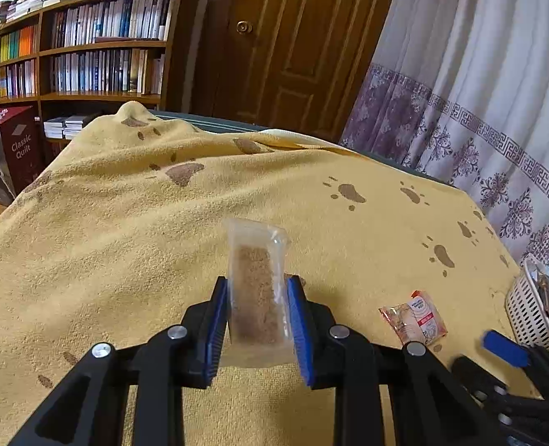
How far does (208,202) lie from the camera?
234mm

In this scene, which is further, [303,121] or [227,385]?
[303,121]

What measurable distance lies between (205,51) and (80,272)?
123.0 cm

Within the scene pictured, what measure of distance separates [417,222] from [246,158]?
26.3cm

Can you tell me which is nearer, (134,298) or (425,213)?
(134,298)

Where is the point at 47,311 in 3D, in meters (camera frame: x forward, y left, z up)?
(0.111, 0.148, -0.060)

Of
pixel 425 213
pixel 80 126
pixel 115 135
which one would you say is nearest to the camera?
pixel 115 135

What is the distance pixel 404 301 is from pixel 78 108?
1579mm

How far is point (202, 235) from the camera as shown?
0.208 meters

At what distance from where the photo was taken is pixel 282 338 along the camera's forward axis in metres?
0.116

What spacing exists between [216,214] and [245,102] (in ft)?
3.692

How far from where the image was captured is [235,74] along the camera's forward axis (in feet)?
3.549

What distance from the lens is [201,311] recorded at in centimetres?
9.6

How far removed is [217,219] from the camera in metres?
0.226

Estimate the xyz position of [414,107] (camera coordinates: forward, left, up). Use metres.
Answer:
(0.793, -0.541, 0.433)

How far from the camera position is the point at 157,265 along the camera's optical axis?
0.568ft

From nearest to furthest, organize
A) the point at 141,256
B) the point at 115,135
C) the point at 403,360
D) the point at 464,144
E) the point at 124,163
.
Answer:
the point at 403,360 → the point at 141,256 → the point at 124,163 → the point at 115,135 → the point at 464,144

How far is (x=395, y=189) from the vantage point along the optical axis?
39.9 cm

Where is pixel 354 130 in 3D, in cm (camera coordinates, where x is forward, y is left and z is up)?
(101.8, -35.1, 39.7)

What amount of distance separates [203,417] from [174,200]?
18.4 cm

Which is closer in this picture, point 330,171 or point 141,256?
point 141,256

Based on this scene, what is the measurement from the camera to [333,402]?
14.1 cm

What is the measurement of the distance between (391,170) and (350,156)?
3.76 inches
